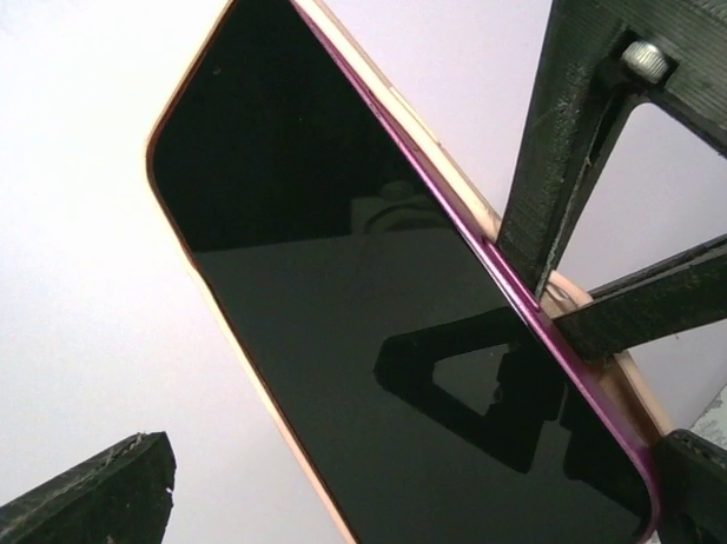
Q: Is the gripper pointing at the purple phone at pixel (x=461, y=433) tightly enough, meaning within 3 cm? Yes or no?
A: Yes
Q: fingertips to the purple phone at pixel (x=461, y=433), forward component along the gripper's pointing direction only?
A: ~1.4 cm
